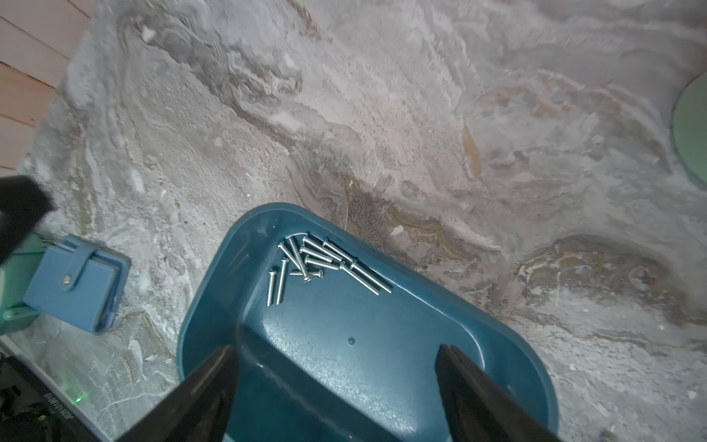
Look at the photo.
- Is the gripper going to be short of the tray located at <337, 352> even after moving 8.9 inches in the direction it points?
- No.
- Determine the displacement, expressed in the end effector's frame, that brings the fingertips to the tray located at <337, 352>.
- Left by 0.1 inches, down by 4.8 inches, forward by 3.7 inches.
